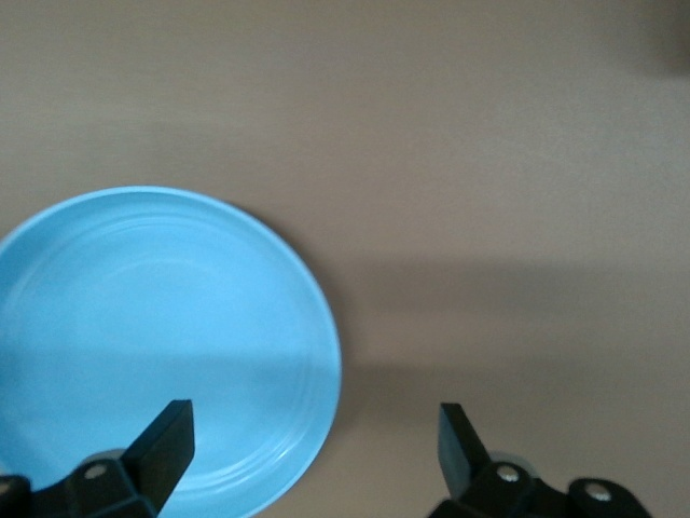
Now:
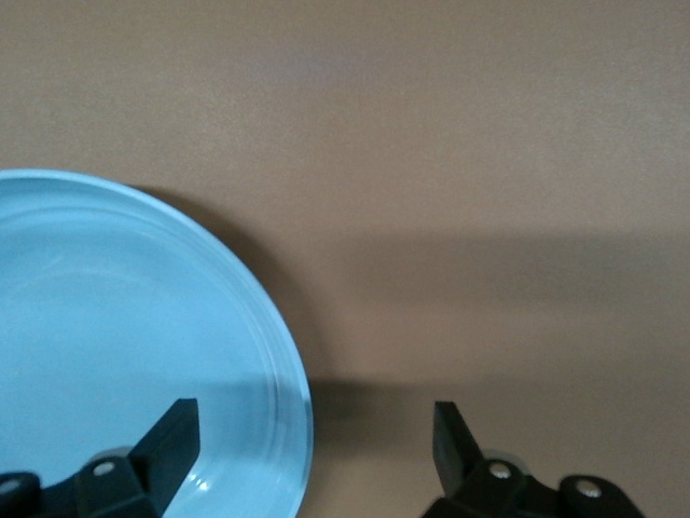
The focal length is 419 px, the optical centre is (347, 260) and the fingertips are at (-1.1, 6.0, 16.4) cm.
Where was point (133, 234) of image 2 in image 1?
[210, 234]
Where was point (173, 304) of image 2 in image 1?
[237, 290]
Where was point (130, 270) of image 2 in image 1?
[206, 261]
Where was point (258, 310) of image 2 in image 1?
[307, 299]
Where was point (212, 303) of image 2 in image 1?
[270, 291]
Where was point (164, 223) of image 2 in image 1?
[238, 227]
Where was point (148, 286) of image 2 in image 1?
[218, 275]
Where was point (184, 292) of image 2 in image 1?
[248, 281]
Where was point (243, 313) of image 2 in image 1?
[294, 301]
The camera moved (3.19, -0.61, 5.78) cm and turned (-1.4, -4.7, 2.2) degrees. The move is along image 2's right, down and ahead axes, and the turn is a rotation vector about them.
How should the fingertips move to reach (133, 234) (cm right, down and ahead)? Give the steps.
Same point in image 1: (210, 234)
Lens distortion: small
With the camera's turn undone = (210, 234) rotated by (1.4, 4.7, -2.2) degrees = (246, 229)
Parallax in x = 246 - 133 = 113 px
Pixels from centre = 246 - 347 = -101 px
Depth = (focal length * move right - pixels from centre * move ahead) / parallax = (419 * 3.19 - (-101) * 5.78) / 113 = (1336.61 - (-583.78)) / 113 = 1920.39 / 113 = 17.0 cm
Right of the camera = (x - centre x) * depth / focal length = (133 - 347) * 17.0 / 419 = -8.7 cm
Down from the camera = (y - centre y) * depth / focal length = (234 - 260) * 17.0 / 419 = -1.1 cm
Offset = (right, down, depth) - fingertips = (-8.7, -1.1, 17.0) - (-1.1, 6.0, 16.4) = (-7.6, -7.1, 0.6) cm
Between the fingers? no
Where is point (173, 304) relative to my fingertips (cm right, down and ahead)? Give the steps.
Same point in image 1: (237, 290)
Lens distortion: small
With the camera's turn undone = (237, 290) rotated by (1.4, 4.7, -2.2) degrees = (274, 283)
Parallax in x = 274 - 173 = 101 px
Pixels from centre = 274 - 347 = -73 px
Depth = (focal length * move right - pixels from centre * move ahead) / parallax = (419 * 3.19 - (-73) * 5.78) / 101 = (1336.61 - (-421.94)) / 101 = 1758.55 / 101 = 17.4 cm
Right of the camera = (x - centre x) * depth / focal length = (173 - 347) * 17.4 / 419 = -7.2 cm
Down from the camera = (y - centre y) * depth / focal length = (304 - 260) * 17.4 / 419 = 1.8 cm
Offset = (right, down, depth) - fingertips = (-7.2, 1.8, 17.4) - (-1.1, 6.0, 16.4) = (-6.1, -4.2, 1.0) cm
Between the fingers? no
